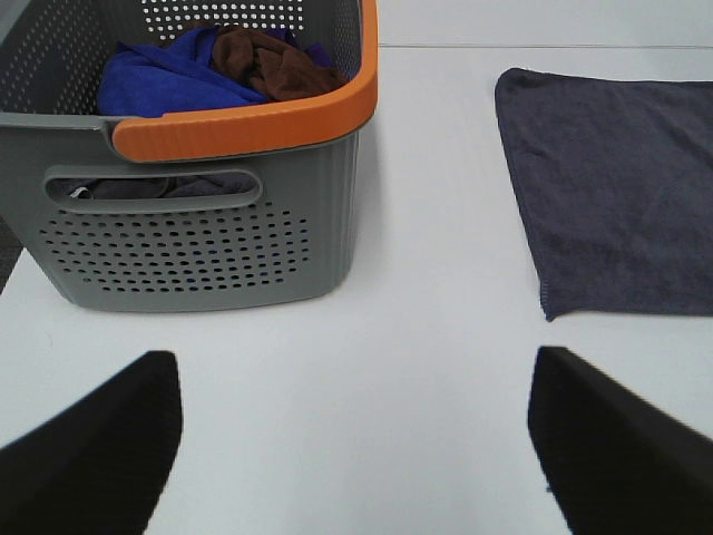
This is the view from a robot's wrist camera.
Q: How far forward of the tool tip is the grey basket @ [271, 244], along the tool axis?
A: 0.247 m
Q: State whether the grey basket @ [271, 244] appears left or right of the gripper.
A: left
